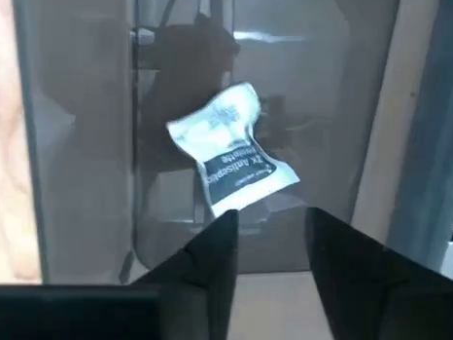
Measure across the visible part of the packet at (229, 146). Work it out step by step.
Real span ~ 4.9 cm
Opposite edges: (208, 103), (256, 201)
Apparent span = sqrt((256 - 208)**2 + (201 - 103)**2) = 109 px
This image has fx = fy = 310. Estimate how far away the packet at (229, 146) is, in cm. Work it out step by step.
Distance = focal length * real span / apparent span = 310 * 4.9 / 109 = 13.9 cm
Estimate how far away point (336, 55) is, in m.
0.143
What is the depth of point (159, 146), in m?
0.140
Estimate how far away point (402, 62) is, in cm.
15.1
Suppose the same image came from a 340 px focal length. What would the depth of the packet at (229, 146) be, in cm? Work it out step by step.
Distance = focal length * real span / apparent span = 340 * 4.9 / 109 = 15.3 cm
